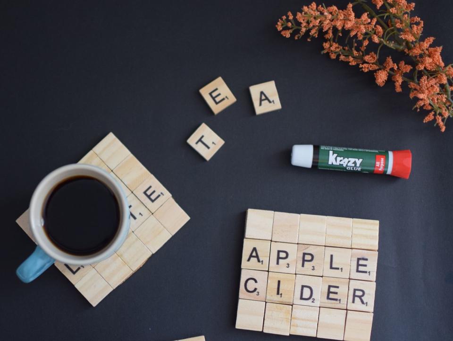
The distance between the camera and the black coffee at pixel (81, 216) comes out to 41.2 cm.
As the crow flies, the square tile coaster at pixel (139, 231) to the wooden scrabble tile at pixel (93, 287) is 4.9 cm.
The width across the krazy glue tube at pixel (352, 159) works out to 1.6 cm.
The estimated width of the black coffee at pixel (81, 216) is 5.0 cm.
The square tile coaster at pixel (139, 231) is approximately 10.3 cm in width.
